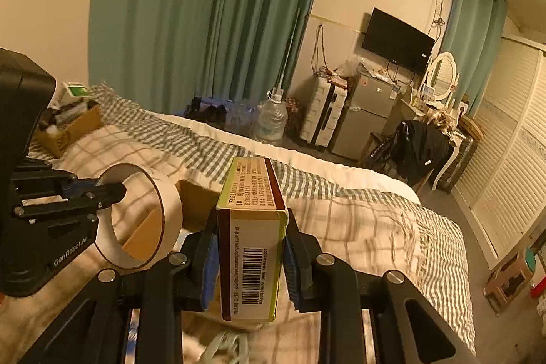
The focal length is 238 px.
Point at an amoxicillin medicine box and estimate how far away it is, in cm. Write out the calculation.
Location: (252, 242)
Edges: (219, 241), (284, 239)
Apparent size = sqrt((284 - 219)^2 + (241 - 239)^2) = 65 px
Physical size ≈ 2.8 cm
Distance = focal length * physical size / apparent size = 238 * 2.8 / 65 = 10.3 cm
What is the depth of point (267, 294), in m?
0.100
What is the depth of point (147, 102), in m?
1.505
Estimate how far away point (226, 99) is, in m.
2.526
